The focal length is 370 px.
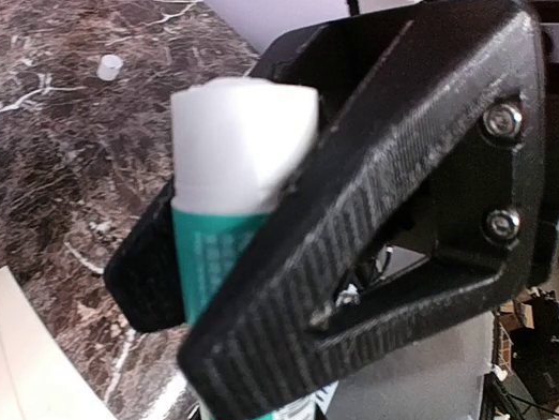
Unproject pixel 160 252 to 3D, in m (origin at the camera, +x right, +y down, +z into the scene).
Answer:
(-0.021, 0.008, 0.063)

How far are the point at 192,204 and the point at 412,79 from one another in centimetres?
3.5

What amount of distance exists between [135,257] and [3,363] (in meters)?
0.238

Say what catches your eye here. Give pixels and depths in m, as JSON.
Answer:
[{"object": "teal glue stick", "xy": [223, 248], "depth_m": 0.049}]

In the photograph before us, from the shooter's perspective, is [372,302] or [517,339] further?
[517,339]

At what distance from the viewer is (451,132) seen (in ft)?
0.152

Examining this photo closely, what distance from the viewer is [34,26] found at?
343mm

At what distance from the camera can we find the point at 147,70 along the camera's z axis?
42.9 cm

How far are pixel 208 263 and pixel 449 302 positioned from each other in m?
0.041

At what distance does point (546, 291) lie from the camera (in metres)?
2.953

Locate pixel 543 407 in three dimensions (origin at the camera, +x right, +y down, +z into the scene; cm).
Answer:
(275.1, 195.6, 271.5)

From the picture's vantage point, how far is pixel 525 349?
2.632m

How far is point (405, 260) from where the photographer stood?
0.583m

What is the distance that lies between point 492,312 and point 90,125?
904 millimetres

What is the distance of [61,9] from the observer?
0.382 m

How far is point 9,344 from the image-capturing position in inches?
8.00

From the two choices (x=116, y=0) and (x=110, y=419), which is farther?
(x=116, y=0)

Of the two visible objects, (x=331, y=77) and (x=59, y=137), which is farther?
(x=59, y=137)
